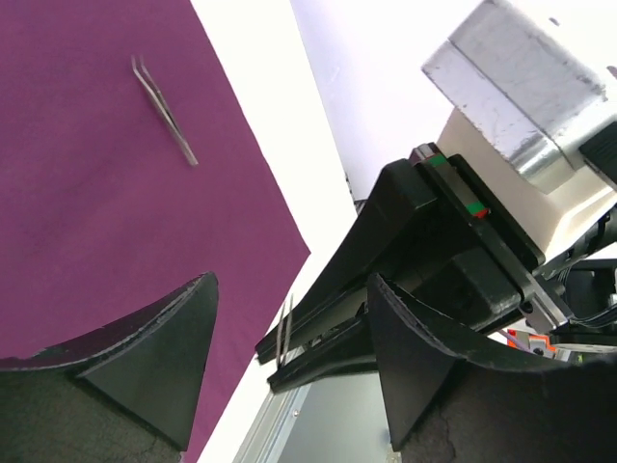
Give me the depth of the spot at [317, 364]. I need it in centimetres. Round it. about 17 cm
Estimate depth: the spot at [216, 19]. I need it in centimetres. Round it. about 46 cm
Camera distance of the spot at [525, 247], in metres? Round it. about 0.13 m
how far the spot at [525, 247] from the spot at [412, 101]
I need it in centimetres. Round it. about 64 cm
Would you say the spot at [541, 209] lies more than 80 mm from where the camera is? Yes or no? yes
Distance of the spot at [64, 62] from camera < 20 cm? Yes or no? no
